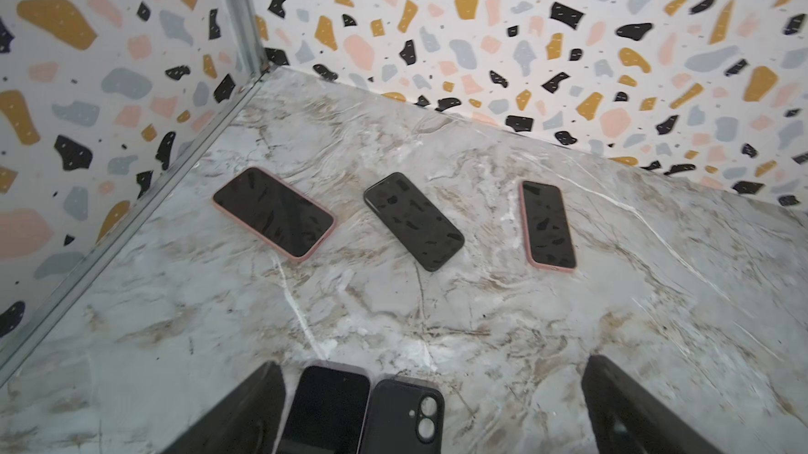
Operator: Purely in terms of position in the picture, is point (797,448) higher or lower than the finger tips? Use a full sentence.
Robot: Point (797,448) is lower in the picture.
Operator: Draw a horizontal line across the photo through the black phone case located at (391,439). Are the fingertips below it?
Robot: No.
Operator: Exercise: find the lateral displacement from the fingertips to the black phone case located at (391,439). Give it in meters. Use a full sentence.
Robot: To line the gripper up with the black phone case located at (391,439), it needs to move 0.037 meters left.
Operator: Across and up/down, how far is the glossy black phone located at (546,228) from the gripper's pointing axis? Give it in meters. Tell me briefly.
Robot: Move 0.179 meters right and 0.154 meters down.
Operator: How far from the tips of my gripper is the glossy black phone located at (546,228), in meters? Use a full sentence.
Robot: The glossy black phone located at (546,228) lies roughly 0.415 meters from the fingertips.
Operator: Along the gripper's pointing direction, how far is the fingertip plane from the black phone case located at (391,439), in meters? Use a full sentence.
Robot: Looking down the gripper's axis, the fingertips are behind the black phone case located at (391,439) by 0.109 meters.
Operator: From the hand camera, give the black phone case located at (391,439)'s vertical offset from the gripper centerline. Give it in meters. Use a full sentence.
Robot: Seen from the wrist camera, the black phone case located at (391,439) sits off the gripper axis vertically, at 0.234 meters down.
